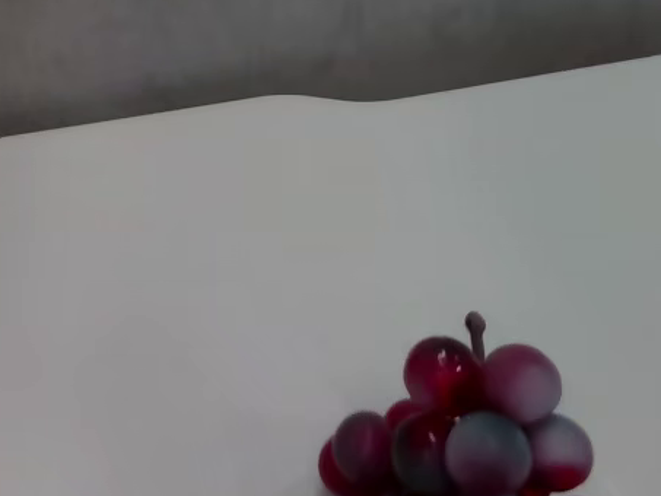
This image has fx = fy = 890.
Q: What's the straight distance from the spot at pixel 78,368 over to the spot at pixel 257,177? Answer in metres. Roughly is fine.
A: About 0.12 m.
Q: Of the spot at pixel 105,200 and the spot at pixel 78,368, which one is farther from the camera?
A: The spot at pixel 105,200.
Q: the depth at the spot at pixel 127,2? Answer in metres. Roughly is fine.
A: About 0.41 m.
Q: What's the camera's distance to the spot at pixel 257,177? Answer in metres. Roughly is fine.
A: About 0.38 m.
Q: Compute the depth of the spot at pixel 571,156 in camera coordinates. Answer in metres. Roughly is fine.
A: About 0.39 m.
Q: Estimate depth: the spot at pixel 606,180. Answer in metres. Roughly is fine.
A: About 0.38 m.
